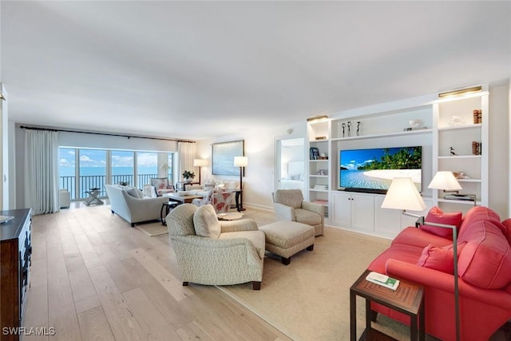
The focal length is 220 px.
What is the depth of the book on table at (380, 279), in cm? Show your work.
Opposite edges: (367, 274), (398, 286)
Physical span ~ 22.7 cm
Span in the image = sqrt((398 - 367)**2 + (286 - 274)**2) = 33 px
Depth = focal length * physical span / span in the image = 220 * 22.7 / 33 = 151.3 cm
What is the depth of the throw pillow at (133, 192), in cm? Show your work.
Opposite edges: (125, 187), (141, 197)
Physical span ~ 43.5 cm
Span in the image = sqrt((141 - 125)**2 + (197 - 187)**2) = 19 px
Depth = focal length * physical span / span in the image = 220 * 43.5 / 19 = 503.7 cm
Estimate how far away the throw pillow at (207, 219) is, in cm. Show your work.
Opposite edges: (207, 204), (207, 237)
Physical span ~ 35.6 cm
Span in the image = 237 - 204 = 33 px
Depth = focal length * physical span / span in the image = 220 * 35.6 / 33 = 237.3 cm
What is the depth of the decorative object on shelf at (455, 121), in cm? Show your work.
Opposite edges: (447, 123), (464, 122)
Physical span ~ 25.6 cm
Span in the image = sqrt((464 - 447)**2 + (123 - 122)**2) = 17 px
Depth = focal length * physical span / span in the image = 220 * 25.6 / 17 = 331.3 cm
